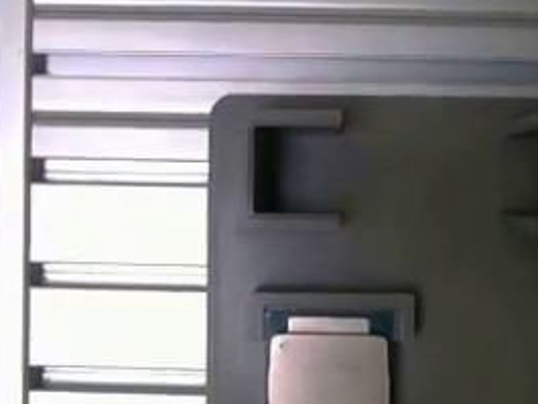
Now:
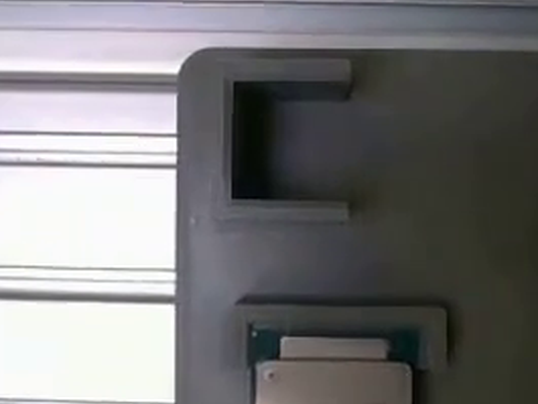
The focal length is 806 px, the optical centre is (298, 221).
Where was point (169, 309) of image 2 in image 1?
[202, 296]
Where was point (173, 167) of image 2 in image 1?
[205, 185]
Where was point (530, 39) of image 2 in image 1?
[482, 87]
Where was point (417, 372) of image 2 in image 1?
[392, 344]
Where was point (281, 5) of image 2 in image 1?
[289, 60]
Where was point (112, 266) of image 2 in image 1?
[157, 263]
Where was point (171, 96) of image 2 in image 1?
[204, 130]
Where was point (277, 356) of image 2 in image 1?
[285, 331]
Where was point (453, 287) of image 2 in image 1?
[421, 279]
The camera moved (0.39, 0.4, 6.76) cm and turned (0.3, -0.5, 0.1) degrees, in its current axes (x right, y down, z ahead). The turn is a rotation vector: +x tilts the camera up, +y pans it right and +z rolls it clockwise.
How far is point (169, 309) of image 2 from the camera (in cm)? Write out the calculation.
In image 1: (202, 296)
Lens distortion: small
Corrected for the turn = (202, 296) rotated by (-0.3, 0.5, -0.1) degrees = (209, 300)
Shift in x = 209 − 169 = 40 px
Pixels from centre = 209 − 298 = -89 px
Depth = (focal length × move right − pixels from centre × move ahead) / shift = (806 × 0.39 − (-89) × 6.76) / 40 = (314.34 − (-601.64)) / 40 = 915.98 / 40 = 22.9 cm
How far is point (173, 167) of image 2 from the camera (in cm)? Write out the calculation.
In image 1: (205, 185)
Lens distortion: small
Corrected for the turn = (205, 185) rotated by (-0.3, 0.5, -0.1) degrees = (212, 189)
Shift in x = 212 − 173 = 39 px
Pixels from centre = 212 − 298 = -86 px
Depth = (focal length × move right − pixels from centre × move ahead) / shift = (806 × 0.39 − (-86) × 6.76) / 39 = (314.34 − (-581.36)) / 39 = 895.7 / 39 = 23.0 cm
